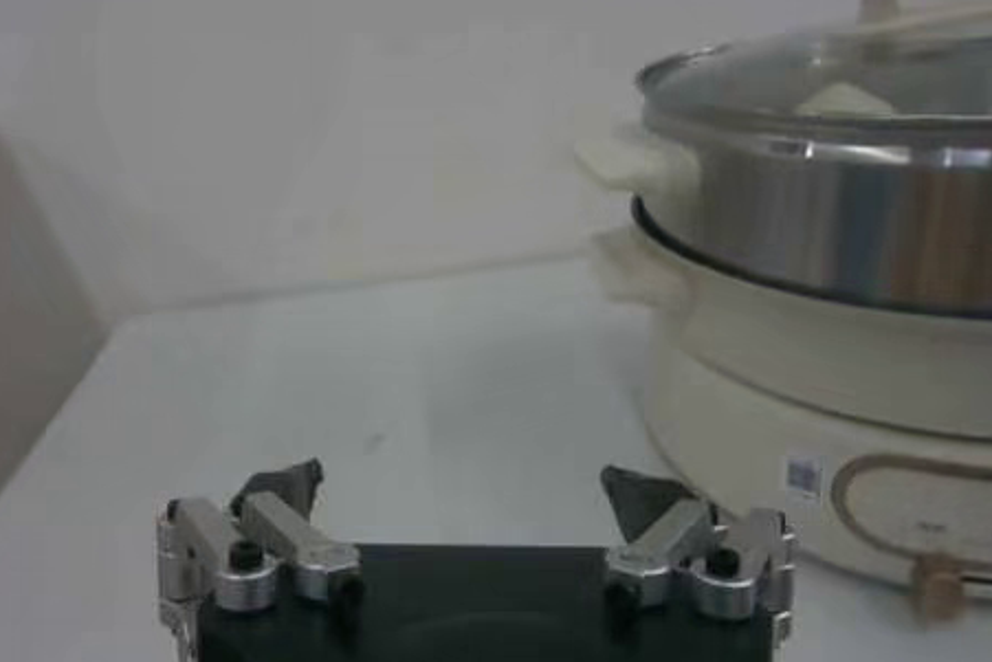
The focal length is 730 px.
- Set the gripper width for the cream-white oblong handle @ (x=636, y=273): how wide is it? (Unit: inches)
- 1.3 in
- What's the range from the camera to the cream-white oblong handle @ (x=636, y=273)? (Unit: inches)
- 14.9 in
